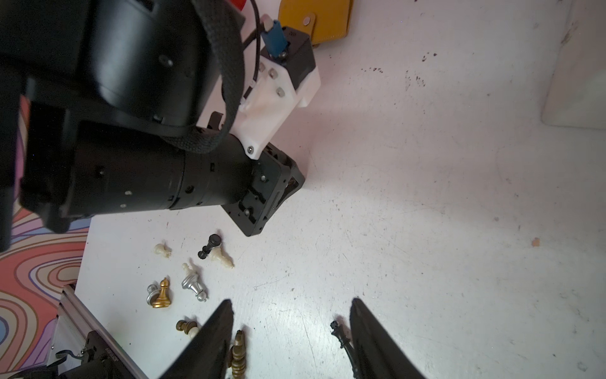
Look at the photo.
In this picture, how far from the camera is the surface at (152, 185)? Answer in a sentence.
The surface at (152, 185) sits about 12.4 centimetres away.
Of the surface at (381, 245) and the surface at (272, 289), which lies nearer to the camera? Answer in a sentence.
The surface at (381, 245) is closer to the camera.
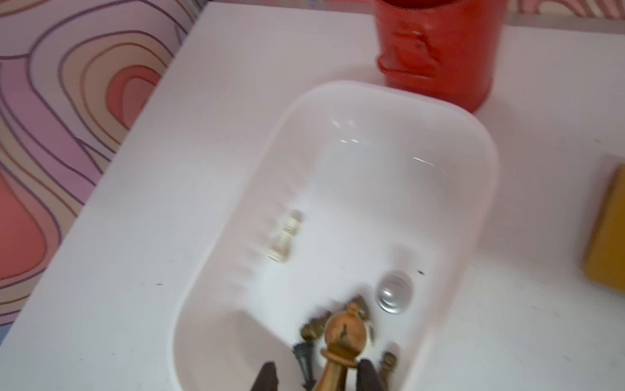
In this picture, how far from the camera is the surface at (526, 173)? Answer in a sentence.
The surface at (526, 173) sits about 23.4 centimetres away.
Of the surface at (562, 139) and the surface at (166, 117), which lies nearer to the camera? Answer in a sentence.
The surface at (562, 139) is closer to the camera.
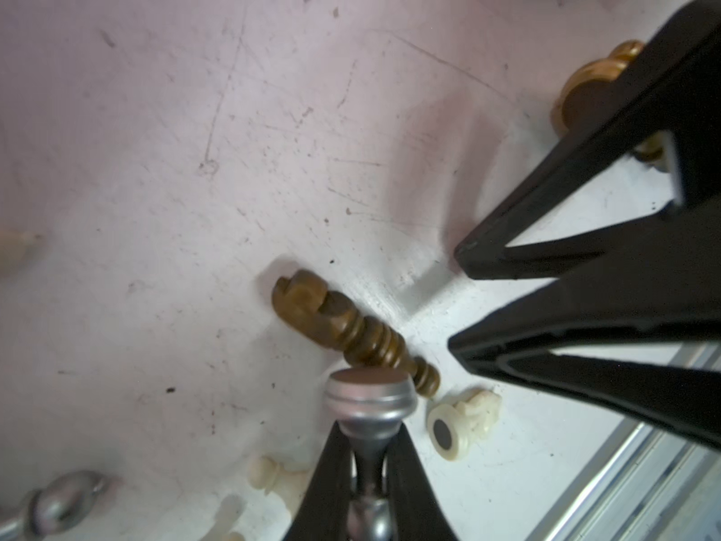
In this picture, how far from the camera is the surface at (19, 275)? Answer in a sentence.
The surface at (19, 275) sits about 7.9 centimetres away.
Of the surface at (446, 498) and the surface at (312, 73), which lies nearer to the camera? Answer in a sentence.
The surface at (312, 73) is closer to the camera.
